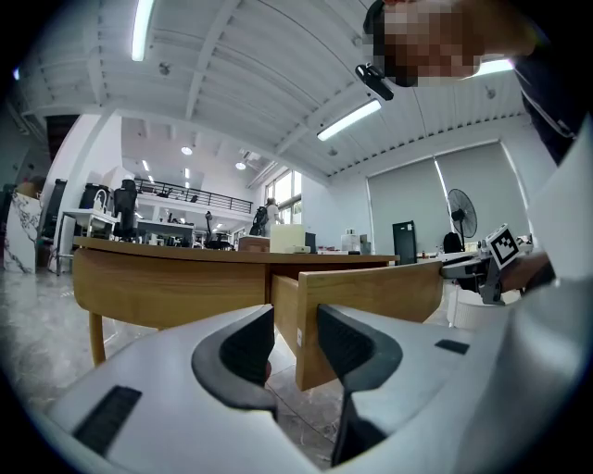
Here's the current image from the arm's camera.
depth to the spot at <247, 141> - 2464 millimeters
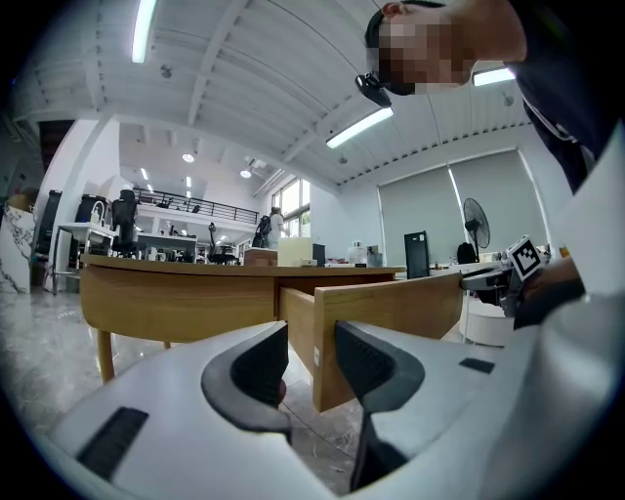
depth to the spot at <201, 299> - 197 millimeters
